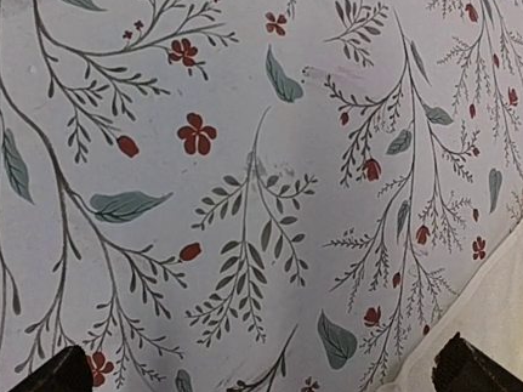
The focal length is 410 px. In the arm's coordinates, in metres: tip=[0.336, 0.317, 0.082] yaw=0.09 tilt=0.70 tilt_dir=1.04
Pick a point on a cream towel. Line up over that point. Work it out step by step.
Cream towel: pixel (522, 308)
Going straight down, the gripper lands at: (183, 308)
Offset right in the image ≈ 0.259 m
Offset up in the image ≈ -0.048 m
Image right, in the arm's axes = (cos(yaw), sin(yaw)) = (cos(0.09), sin(0.09)) = (0.996, 0.090)
Image up, in the arm's axes = (-sin(yaw), cos(yaw)) = (-0.090, 0.996)
Move = offset right × image right + offset up × image up = 0.259 × (0.996, 0.090) + (-0.048) × (-0.090, 0.996) = (0.262, -0.024) m
Goal = tip + move = (0.336, 0.317) + (0.262, -0.024) = (0.598, 0.293) m
Length of the move = √(0.262² + (-0.024)²) = 0.263 m
Lined up before the move (within 0.02 m)? 0.263 ≥ 0.02, so no
